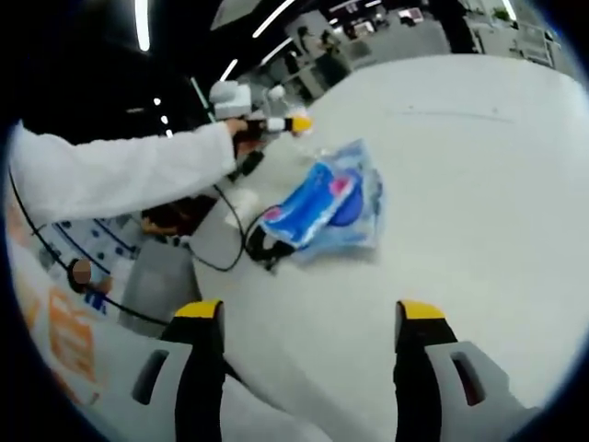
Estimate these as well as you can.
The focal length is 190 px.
Measured from the camera, the spot at pixel 303,175 is 40.1 cm away.
The spot at pixel 175,290 appears at a camera distance of 36.4 cm.
Comparing the spot at pixel 325,113 and the spot at pixel 461,126, the smaller distance from the camera belongs to the spot at pixel 461,126.
The spot at pixel 330,100 appears at a camera distance of 65.2 cm.
As far as I can tell, the spot at pixel 214,265 is 39.0 cm from the camera.
